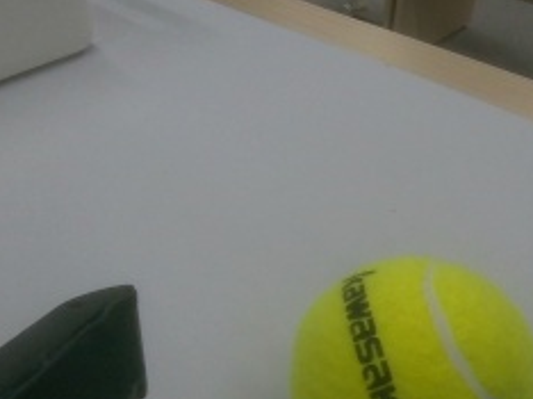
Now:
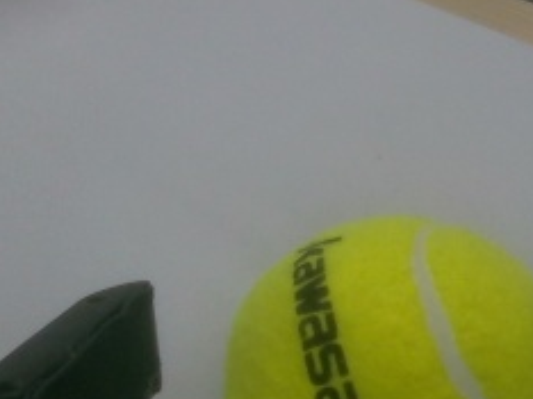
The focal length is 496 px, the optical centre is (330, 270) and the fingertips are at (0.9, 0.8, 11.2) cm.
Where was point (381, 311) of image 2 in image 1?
[404, 316]
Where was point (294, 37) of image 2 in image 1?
[322, 111]
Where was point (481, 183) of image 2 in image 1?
[480, 232]
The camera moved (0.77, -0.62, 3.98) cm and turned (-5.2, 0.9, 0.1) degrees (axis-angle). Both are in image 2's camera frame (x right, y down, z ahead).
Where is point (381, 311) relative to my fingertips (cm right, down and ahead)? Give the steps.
Same point in image 1: (404, 316)
Lens distortion: small
Corrected for the turn = (404, 316) rotated by (5.2, -0.9, -0.1) degrees = (396, 271)
Parallax in y = 271 - 311 = -40 px
Pixels from centre = 271 - 270 = 1 px
Depth = (focal length × move down - pixels from centre × move ahead) / parallax = (496 × (-0.62) - 1 × 3.98) / (-40) = (-307.52 - 3.98) / (-40) = -311.5 / (-40) = 7.8 cm
Right of the camera = (x - centre x) × depth / focal length = (381 - 330) × 7.8 / 496 = 0.8 cm
Down from the camera = (y - centre y) × depth / focal length = (311 - 270) × 7.8 / 496 = 0.6 cm
From the fingertips = (right, down, depth) - fingertips = (0.8, 0.6, 7.8) - (0.9, 0.8, 11.2) = (-0.1, -0.2, -3.4) cm
Is that point where the fingertips would close? maybe
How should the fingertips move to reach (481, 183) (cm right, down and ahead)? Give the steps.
Same point in image 1: (480, 232)
Lens distortion: small
Corrected for the turn = (480, 232) rotated by (5.2, -0.9, -0.1) degrees = (473, 186)
Parallax in x = 473 - 481 = -8 px, too small to triangulate
Depth ≈ 18.9 cm
Right of the camera = (x - centre x) × depth / focal length = (481 - 330) × 18.9 / 496 = 5.8 cm
Down from the camera = (y - centre y) × depth / focal length = (183 - 270) × 18.9 / 496 = -3.3 cm
From the fingertips = (right, down, depth) - fingertips = (5.8, -3.3, 18.9) - (0.9, 0.8, 11.2) = (4.9, -4.1, 7.7) cm
Is that point where the fingertips would close? no
